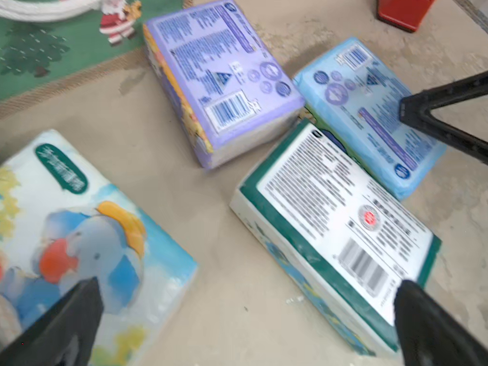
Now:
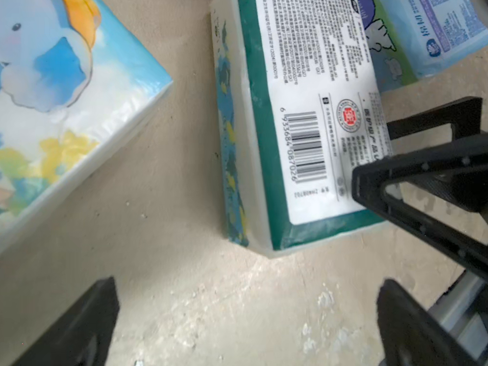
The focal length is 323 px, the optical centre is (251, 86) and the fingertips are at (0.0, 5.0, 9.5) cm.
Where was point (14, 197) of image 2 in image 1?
out of view
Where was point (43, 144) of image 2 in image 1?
[117, 338]
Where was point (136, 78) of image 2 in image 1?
[173, 271]
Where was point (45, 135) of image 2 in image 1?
[118, 331]
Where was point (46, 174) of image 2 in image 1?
[120, 361]
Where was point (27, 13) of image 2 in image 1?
[102, 244]
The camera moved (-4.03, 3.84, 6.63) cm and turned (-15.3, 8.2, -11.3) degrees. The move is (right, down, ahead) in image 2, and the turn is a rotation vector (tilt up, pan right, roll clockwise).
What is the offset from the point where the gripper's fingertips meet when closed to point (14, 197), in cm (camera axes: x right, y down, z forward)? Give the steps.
Same point in image 1: out of view, so can't triangulate
Estimated depth ≈ 10.5 cm
Right of the camera ≈ -7.7 cm
Down from the camera ≈ 3.4 cm
Offset = (right, down, depth) - fingertips = (-7.7, 3.4, 10.5) - (0.0, 5.0, 9.5) = (-7.7, -1.6, 1.0) cm
Between the fingers? no
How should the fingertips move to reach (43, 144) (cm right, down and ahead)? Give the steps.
Same point in image 1: (117, 338)
Lens distortion: small, but non-square pixels can throw off triangulation
Estimated depth ≈ 11.0 cm
Right of the camera ≈ -7.1 cm
Down from the camera ≈ 1.8 cm
Offset = (right, down, depth) - fingertips = (-7.1, 1.8, 11.0) - (0.0, 5.0, 9.5) = (-7.1, -3.2, 1.5) cm
Between the fingers? no
